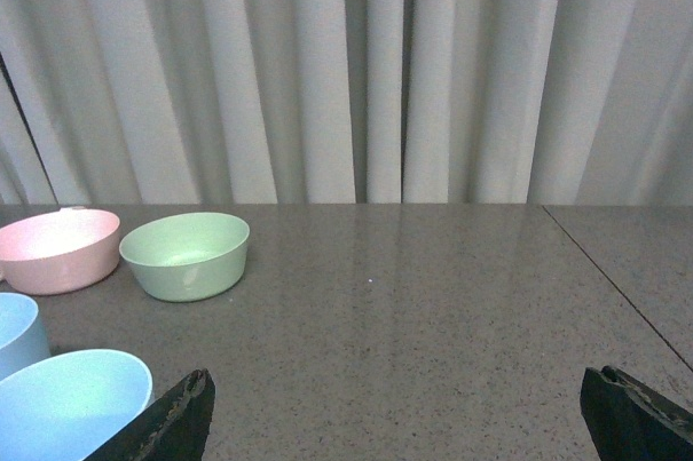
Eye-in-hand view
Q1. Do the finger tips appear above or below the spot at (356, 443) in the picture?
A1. above

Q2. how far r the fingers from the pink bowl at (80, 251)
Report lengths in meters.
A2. 0.401m

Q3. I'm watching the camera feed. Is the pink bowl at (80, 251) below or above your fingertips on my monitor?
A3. above

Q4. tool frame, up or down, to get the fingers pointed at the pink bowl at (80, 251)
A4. down

